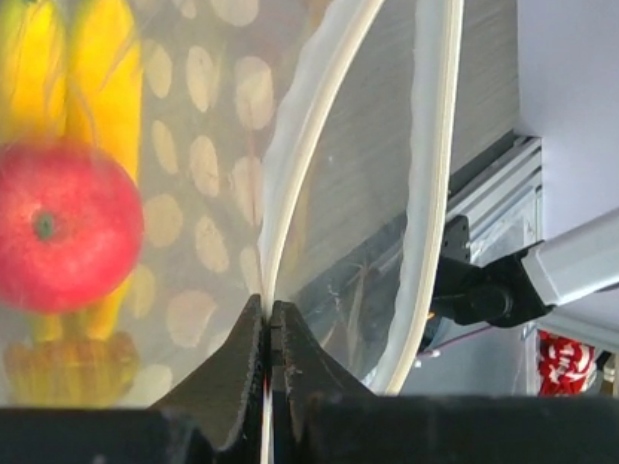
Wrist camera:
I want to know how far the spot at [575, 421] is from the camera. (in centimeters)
3.4 centimeters

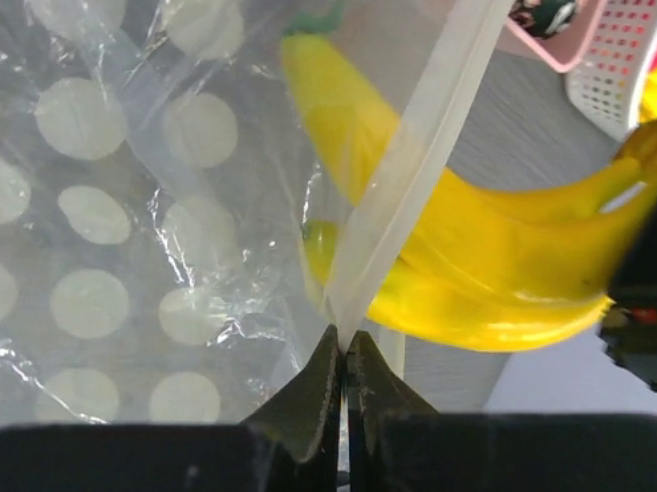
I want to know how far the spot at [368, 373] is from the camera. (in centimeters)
10.7 centimeters

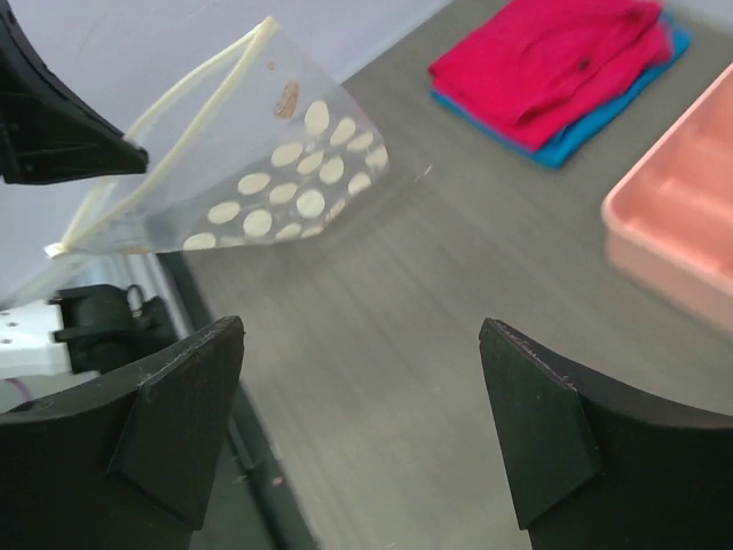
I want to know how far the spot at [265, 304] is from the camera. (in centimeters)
55.3 centimeters

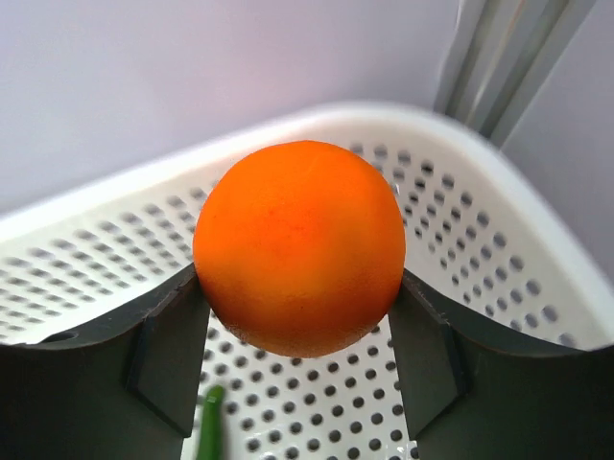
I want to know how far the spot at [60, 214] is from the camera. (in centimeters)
16.7 centimeters

